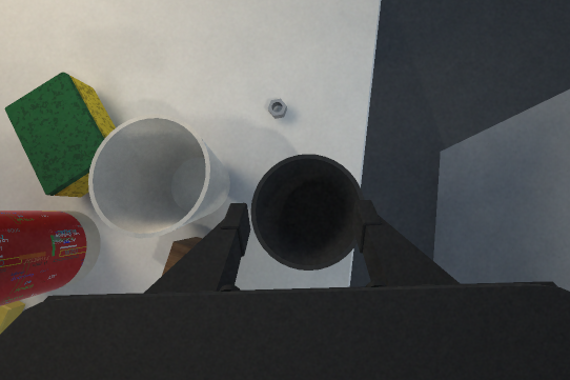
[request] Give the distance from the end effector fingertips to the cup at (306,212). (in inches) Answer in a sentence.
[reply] The cup at (306,212) is located 5.0 inches from the end effector's fingertips.
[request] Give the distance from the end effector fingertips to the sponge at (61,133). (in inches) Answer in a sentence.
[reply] The sponge at (61,133) is located 9.8 inches from the end effector's fingertips.
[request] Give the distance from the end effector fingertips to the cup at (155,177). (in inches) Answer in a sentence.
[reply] The cup at (155,177) is located 6.9 inches from the end effector's fingertips.
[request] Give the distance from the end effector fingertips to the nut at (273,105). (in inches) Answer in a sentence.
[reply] The nut at (273,105) is located 6.6 inches from the end effector's fingertips.
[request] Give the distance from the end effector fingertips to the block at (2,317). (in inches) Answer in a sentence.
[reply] The block at (2,317) is located 12.1 inches from the end effector's fingertips.
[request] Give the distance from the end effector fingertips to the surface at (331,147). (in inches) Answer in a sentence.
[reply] The surface at (331,147) is located 5.7 inches from the end effector's fingertips.
